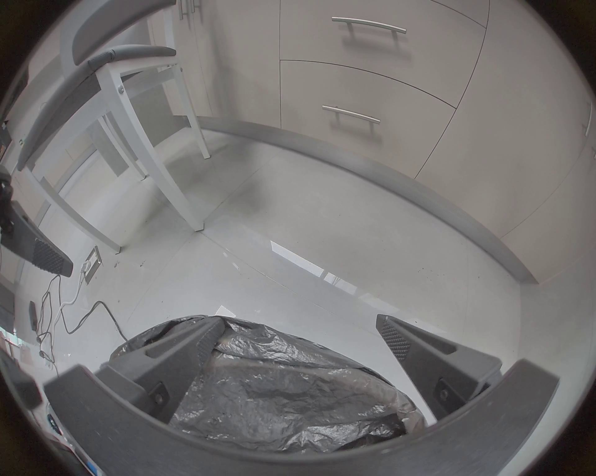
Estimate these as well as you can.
Question: Which object, the spot at pixel (320, 242) or the spot at pixel (388, 185), has more distance to the camera?
Answer: The spot at pixel (388, 185).

Question: What is the true 3D distance from the spot at pixel (371, 139) to the spot at pixel (320, 242)?
Answer: 12.4 inches.

Question: Distance from the spot at pixel (275, 137) to the spot at pixel (388, 185)?
Answer: 18.8 inches.

Question: Let me know the depth of the spot at pixel (275, 137).
Answer: 23.4 inches.

Question: Work out how far the spot at pixel (371, 139) is from the camera's viewpoint.
Answer: 14.6 inches.

Question: The spot at pixel (411, 138) — depth?
Answer: 12.2 inches.

Question: How far from the camera would you say the spot at pixel (208, 241) is?
Answer: 15.3 inches.

Question: What is the Euclidean distance between the spot at pixel (411, 138) and the spot at pixel (208, 241)?
Answer: 22.9 inches.

